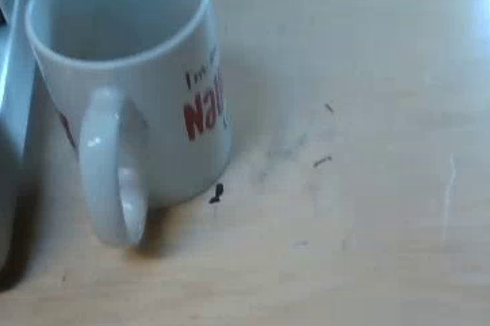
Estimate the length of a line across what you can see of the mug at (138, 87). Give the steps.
Physical size ≈ 7.6 cm
Edge pixels: (59, 115), (219, 60)
Apparent size = sqrt((219 - 59)^2 + (115 - 60)^2) = 169 px
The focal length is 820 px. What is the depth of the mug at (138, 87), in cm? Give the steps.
Distance = focal length * physical size / apparent size = 820 * 7.6 / 169 = 36.9 cm
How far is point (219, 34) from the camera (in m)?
0.481
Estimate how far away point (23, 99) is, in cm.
42.3
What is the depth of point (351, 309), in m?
0.368
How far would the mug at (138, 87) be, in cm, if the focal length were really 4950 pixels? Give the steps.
Distance = focal length * physical size / apparent size = 4950 * 7.6 / 169 = 222.6 cm
